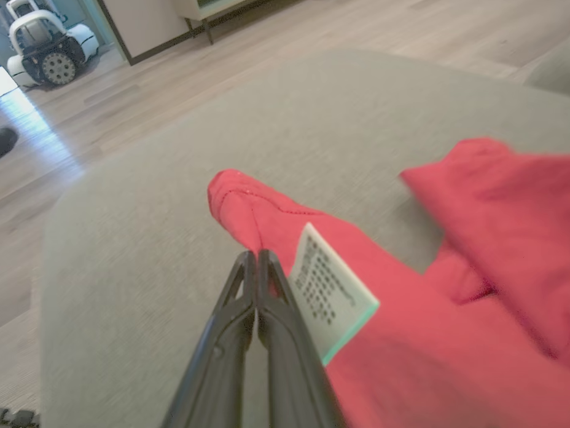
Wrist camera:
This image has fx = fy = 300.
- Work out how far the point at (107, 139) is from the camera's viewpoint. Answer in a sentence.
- In this image, the depth of the point at (107, 139) is roughly 128.6 cm.
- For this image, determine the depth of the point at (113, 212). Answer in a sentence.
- From the viewpoint of this photo, the point at (113, 212) is 28.2 cm away.
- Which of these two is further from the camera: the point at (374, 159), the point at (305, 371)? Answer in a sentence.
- When the point at (374, 159) and the point at (305, 371) are compared by camera distance, the farther is the point at (374, 159).
